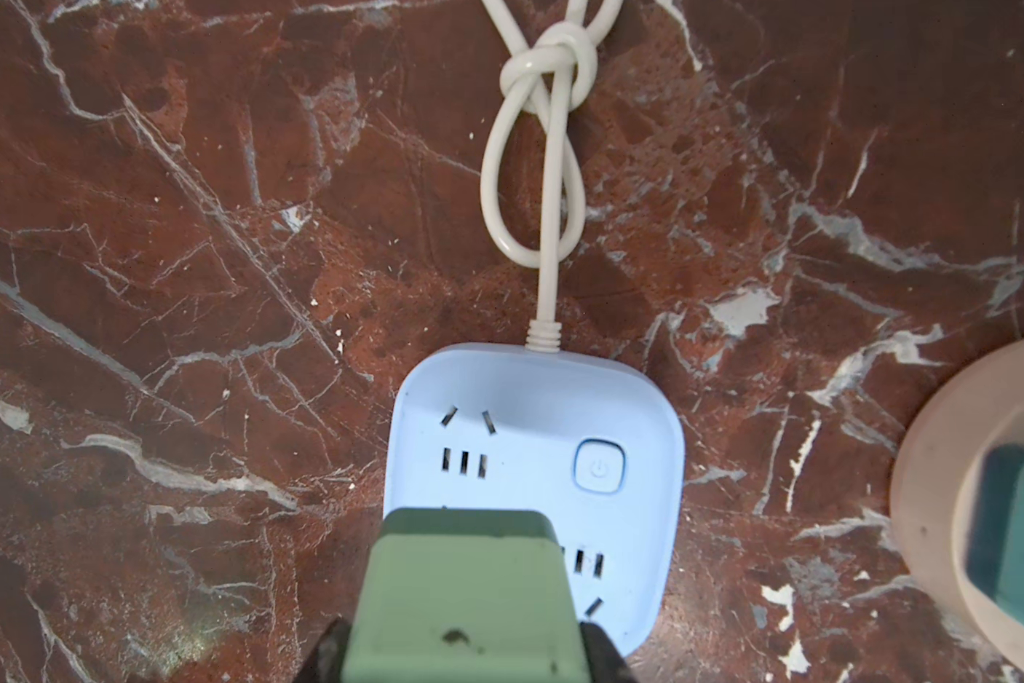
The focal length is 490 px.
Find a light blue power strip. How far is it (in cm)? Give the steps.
Location: (541, 436)
Opposite edges: (404, 380), (674, 538)
Span in pixels = √((674 − 404)² + (538 − 380)²) = 313 px
True span ≈ 10.0 cm
Distance = focal length × true span ÷ span in pixels = 490 × 10.0 ÷ 313 = 15.7 cm
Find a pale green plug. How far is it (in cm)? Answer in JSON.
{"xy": [461, 641], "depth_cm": 8.1}
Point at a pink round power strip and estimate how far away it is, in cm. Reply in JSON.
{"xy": [958, 528], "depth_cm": 14.2}
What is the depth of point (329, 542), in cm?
21.8
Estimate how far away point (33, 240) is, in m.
0.230
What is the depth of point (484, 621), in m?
0.085
